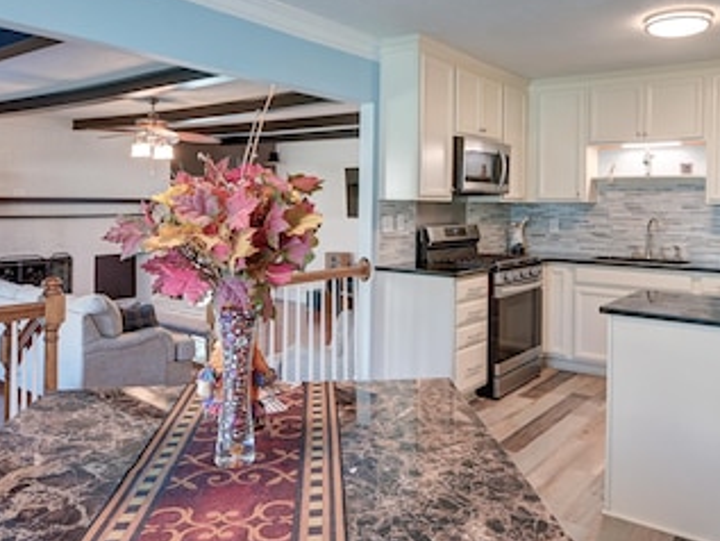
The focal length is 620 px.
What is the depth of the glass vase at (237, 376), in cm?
124.0
